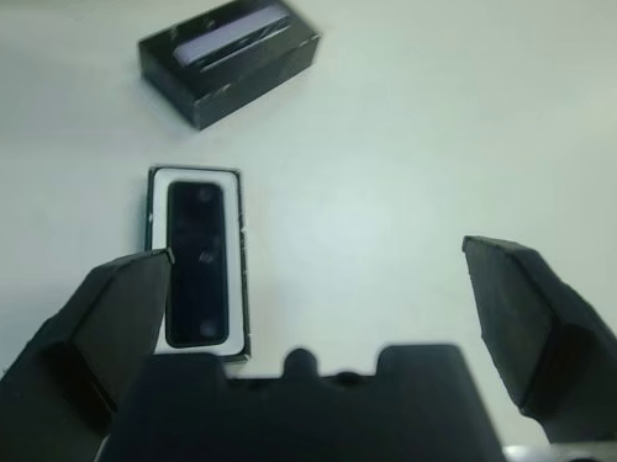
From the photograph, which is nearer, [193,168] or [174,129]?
[193,168]

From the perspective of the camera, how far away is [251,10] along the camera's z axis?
26.7cm

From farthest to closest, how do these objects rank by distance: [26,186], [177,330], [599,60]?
[599,60] > [26,186] > [177,330]

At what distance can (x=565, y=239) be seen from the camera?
291mm

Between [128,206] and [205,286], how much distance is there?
0.072 meters

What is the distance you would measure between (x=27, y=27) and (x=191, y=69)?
116 millimetres

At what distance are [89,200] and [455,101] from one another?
290 mm

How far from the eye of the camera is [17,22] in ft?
0.803

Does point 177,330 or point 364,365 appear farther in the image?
point 364,365

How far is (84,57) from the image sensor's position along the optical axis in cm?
24.7

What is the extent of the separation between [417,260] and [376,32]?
0.210m

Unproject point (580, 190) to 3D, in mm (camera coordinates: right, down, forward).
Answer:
(237, -35, 321)

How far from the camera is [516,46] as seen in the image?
1.259 feet

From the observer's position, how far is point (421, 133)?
0.298 metres

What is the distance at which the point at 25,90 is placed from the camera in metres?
0.226

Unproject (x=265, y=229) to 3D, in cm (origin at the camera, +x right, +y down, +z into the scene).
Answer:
(-2.6, -0.1, 22.9)

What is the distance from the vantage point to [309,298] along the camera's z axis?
216mm

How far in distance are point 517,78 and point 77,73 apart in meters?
0.369

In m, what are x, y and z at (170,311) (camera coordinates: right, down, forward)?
(-0.066, 0.039, 0.174)

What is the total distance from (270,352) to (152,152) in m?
0.142

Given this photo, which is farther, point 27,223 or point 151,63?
point 151,63

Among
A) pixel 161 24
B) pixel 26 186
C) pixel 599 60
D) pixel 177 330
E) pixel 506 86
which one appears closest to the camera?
pixel 177 330

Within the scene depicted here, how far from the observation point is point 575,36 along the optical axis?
1.401 ft
